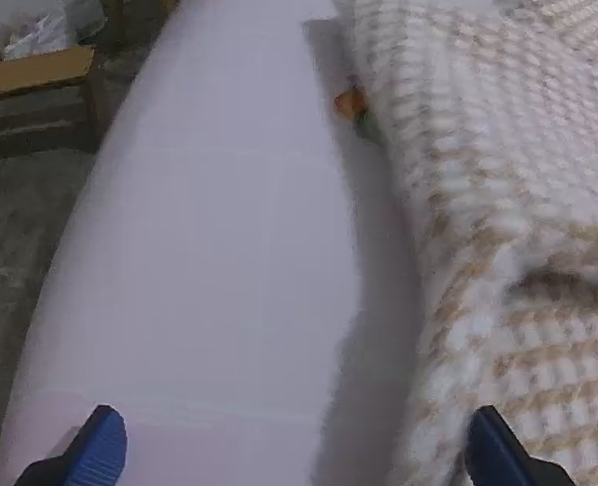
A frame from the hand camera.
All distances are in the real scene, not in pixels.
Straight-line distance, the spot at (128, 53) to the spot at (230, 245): 119.4 centimeters.
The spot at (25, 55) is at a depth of 91.0 centimeters.
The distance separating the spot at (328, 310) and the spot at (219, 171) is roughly 6.4 centimeters.
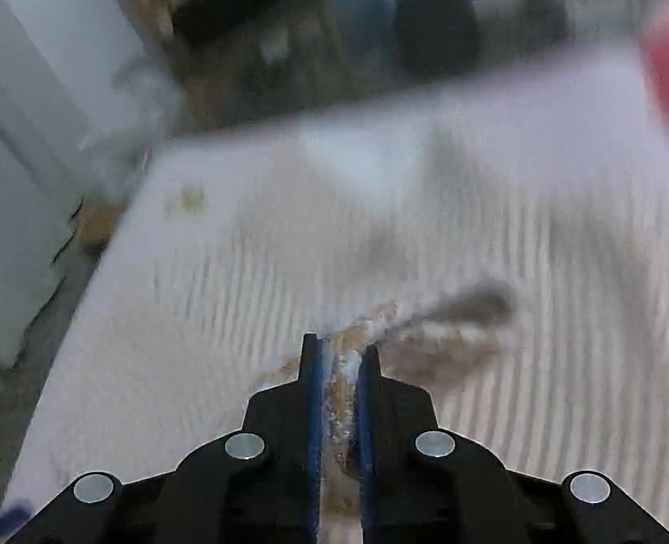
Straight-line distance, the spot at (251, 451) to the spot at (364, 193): 32.7 centimeters.
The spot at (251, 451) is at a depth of 7.8 centimeters.
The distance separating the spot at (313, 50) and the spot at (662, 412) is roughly 148.5 centimeters.
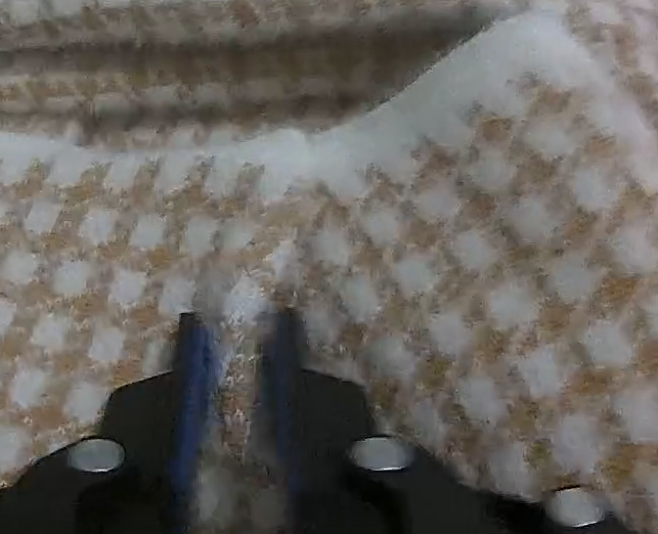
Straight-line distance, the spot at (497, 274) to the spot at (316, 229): 3.7 centimeters.
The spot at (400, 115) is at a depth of 13.0 centimeters.
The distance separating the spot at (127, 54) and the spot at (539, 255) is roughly 10.6 centimeters.
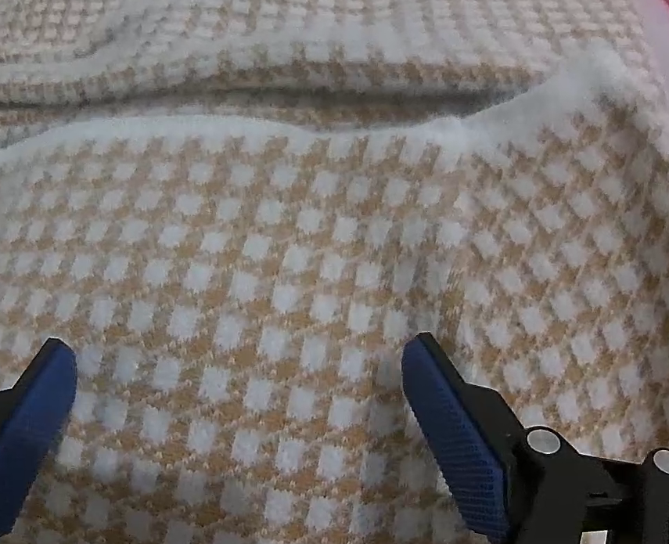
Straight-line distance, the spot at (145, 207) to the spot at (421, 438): 10.2 centimeters.
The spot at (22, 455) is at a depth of 7.5 centimeters.
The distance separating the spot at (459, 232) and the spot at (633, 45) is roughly 12.9 centimeters.
